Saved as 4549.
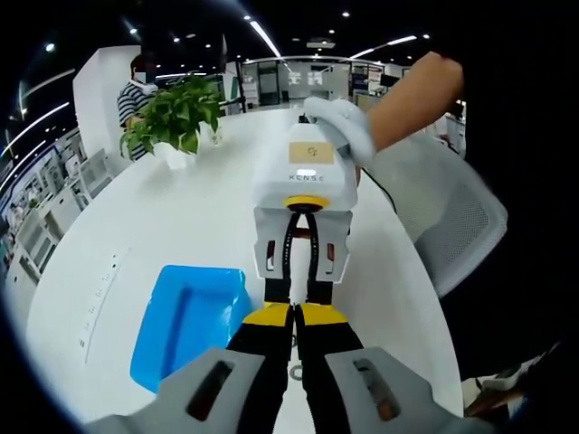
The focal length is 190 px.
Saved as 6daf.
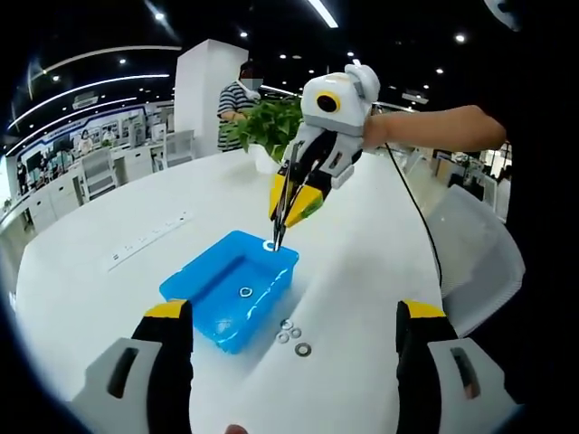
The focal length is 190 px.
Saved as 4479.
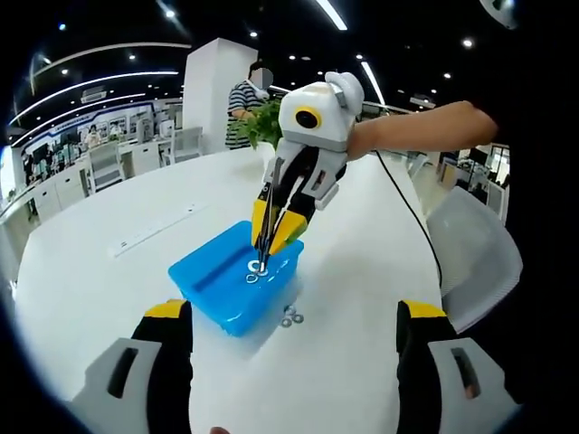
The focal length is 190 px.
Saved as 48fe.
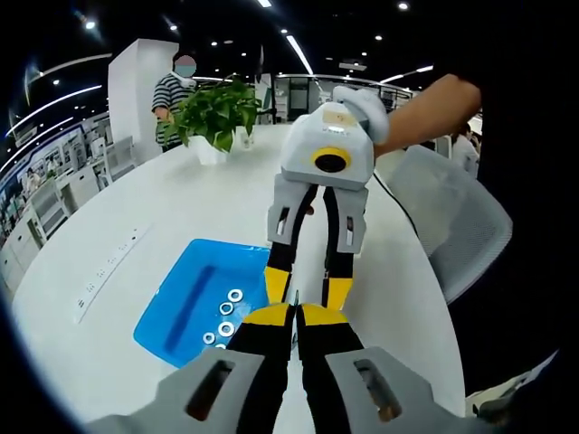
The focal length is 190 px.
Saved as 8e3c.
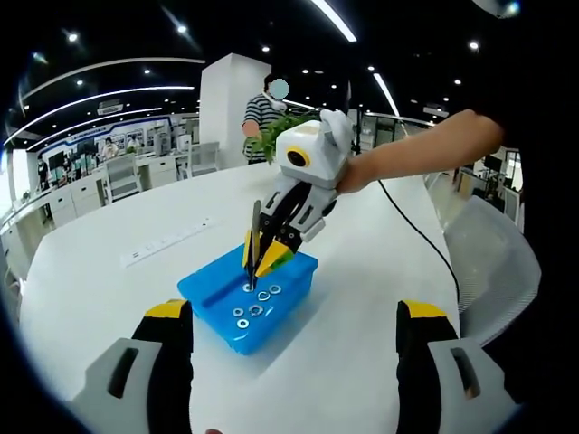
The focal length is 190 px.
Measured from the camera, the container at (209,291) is 246 mm away.
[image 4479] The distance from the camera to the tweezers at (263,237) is 185 mm.
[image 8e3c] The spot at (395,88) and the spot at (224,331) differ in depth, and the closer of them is the spot at (224,331).
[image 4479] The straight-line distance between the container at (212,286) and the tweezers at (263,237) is 139 mm.
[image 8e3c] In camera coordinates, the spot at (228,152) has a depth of 2974 mm.
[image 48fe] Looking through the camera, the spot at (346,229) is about 165 mm away.
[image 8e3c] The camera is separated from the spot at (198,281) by 230 mm.
